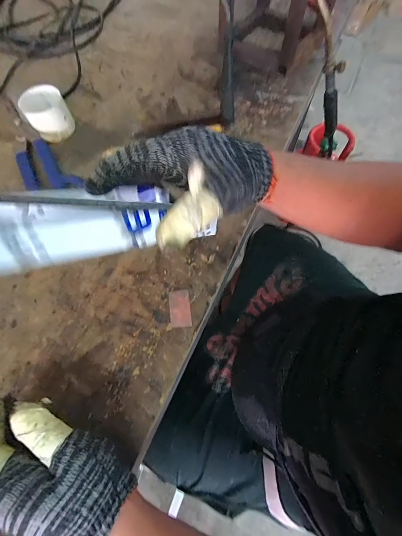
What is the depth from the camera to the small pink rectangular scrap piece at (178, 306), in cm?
32.0
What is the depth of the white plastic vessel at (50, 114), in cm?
42.2
